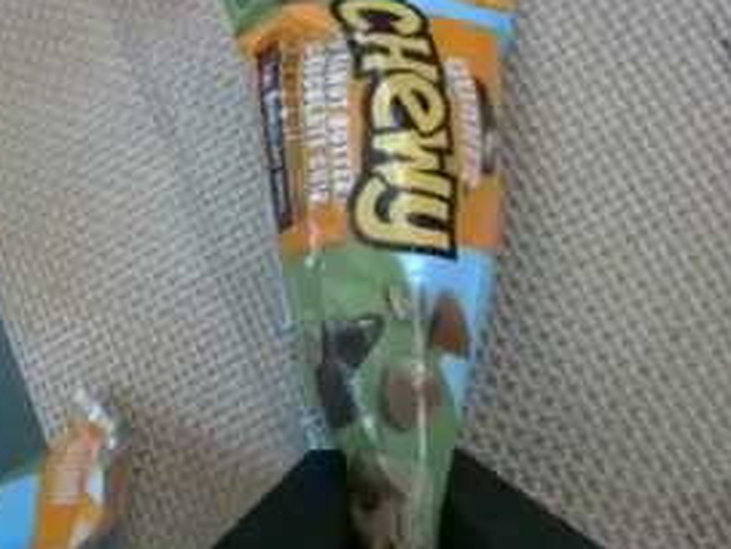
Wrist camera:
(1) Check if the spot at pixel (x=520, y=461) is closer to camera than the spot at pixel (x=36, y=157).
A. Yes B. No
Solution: A
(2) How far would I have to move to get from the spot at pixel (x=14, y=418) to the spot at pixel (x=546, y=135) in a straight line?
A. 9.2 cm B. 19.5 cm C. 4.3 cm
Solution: A
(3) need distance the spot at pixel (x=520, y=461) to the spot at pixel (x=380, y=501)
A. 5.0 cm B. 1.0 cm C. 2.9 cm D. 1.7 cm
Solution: C
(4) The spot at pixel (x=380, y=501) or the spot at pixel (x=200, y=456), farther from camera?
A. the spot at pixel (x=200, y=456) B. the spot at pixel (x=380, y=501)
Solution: A
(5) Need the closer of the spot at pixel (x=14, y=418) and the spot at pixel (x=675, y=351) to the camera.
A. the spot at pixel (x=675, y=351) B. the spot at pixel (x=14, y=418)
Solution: A
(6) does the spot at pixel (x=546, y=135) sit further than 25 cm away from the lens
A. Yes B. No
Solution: B
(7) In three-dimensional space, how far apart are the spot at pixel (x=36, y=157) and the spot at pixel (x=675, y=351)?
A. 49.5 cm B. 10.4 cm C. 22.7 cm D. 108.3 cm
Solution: B
